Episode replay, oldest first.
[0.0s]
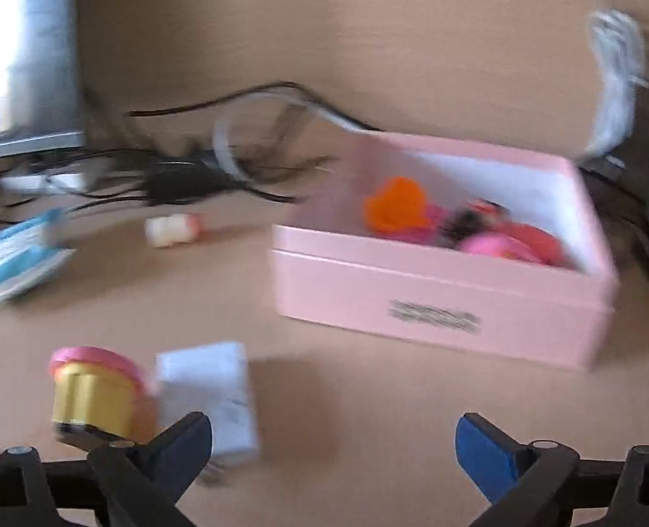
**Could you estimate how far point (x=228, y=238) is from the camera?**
396 millimeters.

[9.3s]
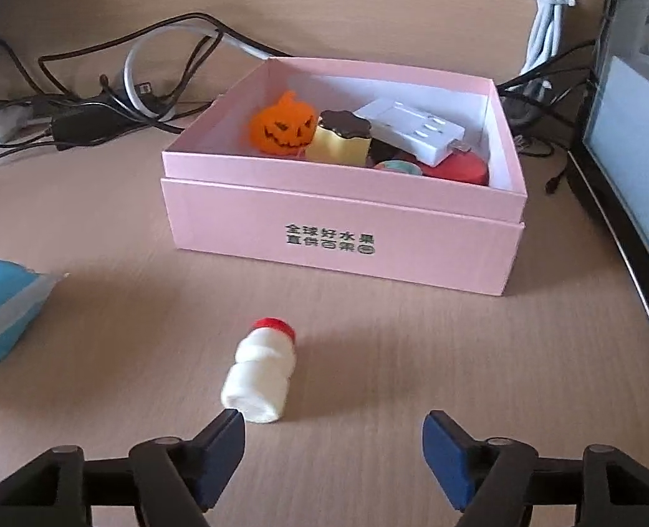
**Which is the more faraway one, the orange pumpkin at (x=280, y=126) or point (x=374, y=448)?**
The farther one is the orange pumpkin at (x=280, y=126).

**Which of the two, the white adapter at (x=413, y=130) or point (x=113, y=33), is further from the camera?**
point (x=113, y=33)

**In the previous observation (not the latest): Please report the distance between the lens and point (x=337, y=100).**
458 millimeters from the camera.

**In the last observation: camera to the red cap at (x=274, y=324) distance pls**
Estimated at 211 millimeters.

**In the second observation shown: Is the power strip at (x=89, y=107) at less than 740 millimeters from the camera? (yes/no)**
yes

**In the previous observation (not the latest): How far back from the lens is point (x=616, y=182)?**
The camera is 388 millimeters from point (x=616, y=182).

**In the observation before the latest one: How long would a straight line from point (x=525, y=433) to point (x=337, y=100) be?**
364 millimeters or so.

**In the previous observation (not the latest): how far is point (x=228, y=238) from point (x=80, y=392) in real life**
My estimate is 217 millimeters.

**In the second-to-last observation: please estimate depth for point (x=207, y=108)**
497 millimeters or so.

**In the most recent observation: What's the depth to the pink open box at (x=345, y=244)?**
252 millimeters, roughly.

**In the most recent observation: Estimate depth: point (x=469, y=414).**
195 millimeters from the camera.

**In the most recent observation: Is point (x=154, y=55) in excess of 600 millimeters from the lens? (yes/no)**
no

